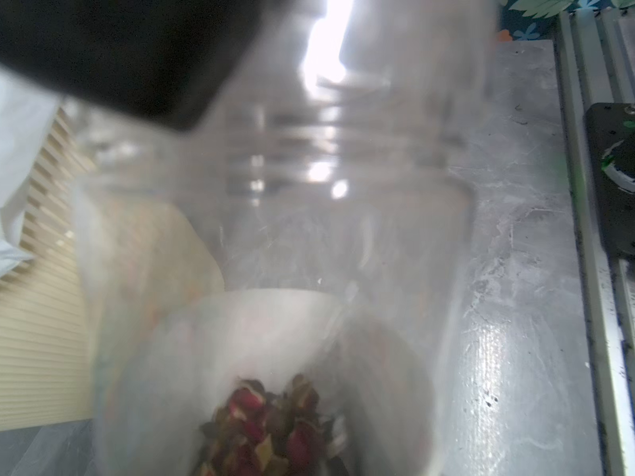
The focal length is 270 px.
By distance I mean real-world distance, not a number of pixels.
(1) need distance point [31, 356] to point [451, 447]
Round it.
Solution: 31 centimetres
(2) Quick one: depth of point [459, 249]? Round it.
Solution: 32 centimetres
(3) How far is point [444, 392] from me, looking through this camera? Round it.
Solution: 25 centimetres
